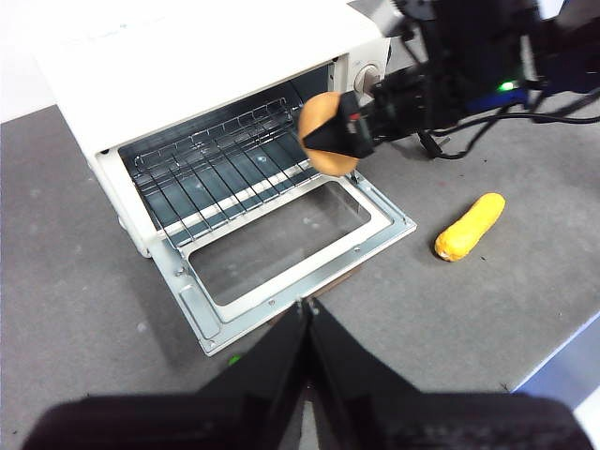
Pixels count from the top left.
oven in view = true
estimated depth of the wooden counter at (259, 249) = not visible
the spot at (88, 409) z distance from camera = 6cm
